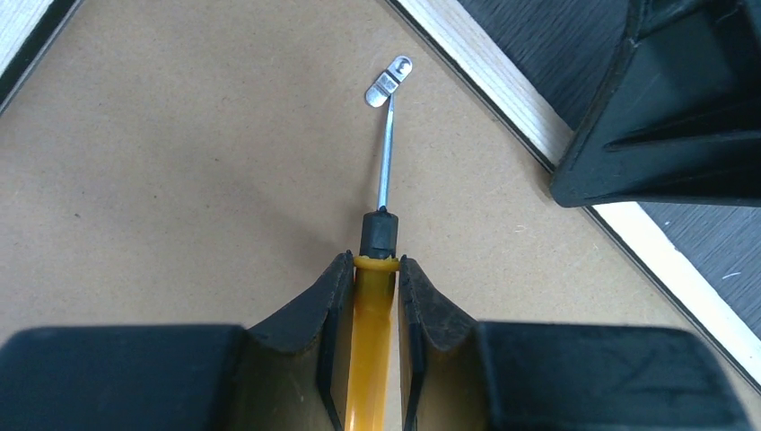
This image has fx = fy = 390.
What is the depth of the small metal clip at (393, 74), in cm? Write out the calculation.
True size ≈ 2.3 cm
Edges: (369, 104), (408, 58)
Size in pixels = √((408 − 369)² + (104 − 58)²) = 60 px
Depth = focal length × true size / size in pixels = 390 × 2.3 / 60 = 14.9 cm
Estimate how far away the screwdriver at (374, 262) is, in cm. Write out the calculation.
True size ≈ 1.6 cm
Edges: (354, 261), (398, 264)
Size in pixels = √((398 − 354)² + (264 − 261)²) = 44 px
Depth = focal length × true size / size in pixels = 390 × 1.6 / 44 = 14.2 cm
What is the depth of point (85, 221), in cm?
15.6
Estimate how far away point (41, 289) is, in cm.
16.1
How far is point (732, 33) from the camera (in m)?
0.09
